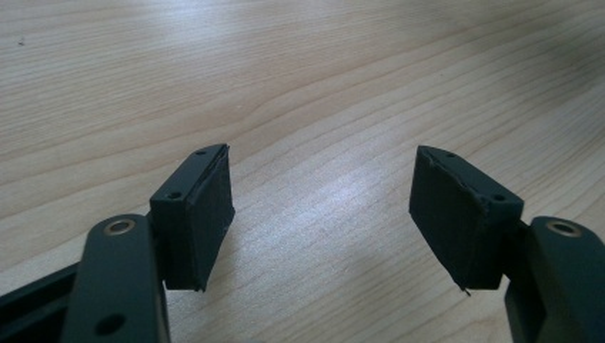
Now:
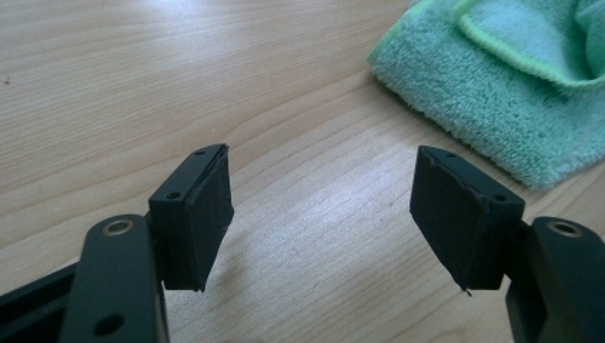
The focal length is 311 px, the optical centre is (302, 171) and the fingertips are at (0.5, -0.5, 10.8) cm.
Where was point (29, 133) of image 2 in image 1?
[46, 97]
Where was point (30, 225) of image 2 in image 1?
[48, 191]
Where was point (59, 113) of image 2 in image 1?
[77, 79]
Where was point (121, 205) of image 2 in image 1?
[144, 175]
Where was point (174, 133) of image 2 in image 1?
[198, 107]
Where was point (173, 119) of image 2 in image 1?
[196, 92]
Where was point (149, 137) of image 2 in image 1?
[171, 109]
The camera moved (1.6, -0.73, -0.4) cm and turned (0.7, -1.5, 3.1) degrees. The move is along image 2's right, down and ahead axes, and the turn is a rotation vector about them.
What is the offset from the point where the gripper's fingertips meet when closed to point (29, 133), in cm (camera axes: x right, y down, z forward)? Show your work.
Same point in image 1: (46, 97)
Lens distortion: small
With the camera's turn undone = (46, 97) rotated by (-0.7, 1.5, -3.1) degrees = (57, 116)
Parallax in x = 57 − 29 = 28 px
Pixels from centre = 57 − 302 = -245 px
Depth = (focal length × move right − pixels from centre × move ahead) / parallax = (311 × 1.6 − (-245) × (-0.4)) / 28 = (497.6 − 98) / 28 = 399.6 / 28 = 14.3 cm
Right of the camera ≈ -12.7 cm
Down from the camera ≈ -1.8 cm
From the fingertips = (right, down, depth) − fingertips = (-12.7, -1.8, 14.3) − (0.5, -0.5, 10.8) = (-13.2, -1.3, 3.5) cm
Would closing now pinch that exact spot? no
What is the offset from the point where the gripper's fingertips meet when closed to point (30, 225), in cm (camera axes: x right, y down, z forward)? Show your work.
Same point in image 1: (48, 191)
Lens distortion: small
With the camera's turn undone = (48, 191) rotated by (-0.7, 1.5, -3.1) degrees = (63, 208)
Parallax in x = 63 − 30 = 33 px
Pixels from centre = 63 − 302 = -239 px
Depth = (focal length × move right − pixels from centre × move ahead) / parallax = (311 × 1.6 − (-239) × (-0.4)) / 33 = (497.6 − 95.6) / 33 = 402 / 33 = 12.2 cm
Right of the camera = (x − centre x) × depth / focal length = (30 − 302) × 12.2 / 311 = -10.7 cm
Down from the camera = (y − centre y) × depth / focal length = (225 − 171) × 12.2 / 311 = 2.1 cm
From the fingertips = (right, down, depth) − fingertips = (-10.7, 2.1, 12.2) − (0.5, -0.5, 10.8) = (-11.2, 2.6, 1.4) cm
Would closing now pinch that exact spot? no
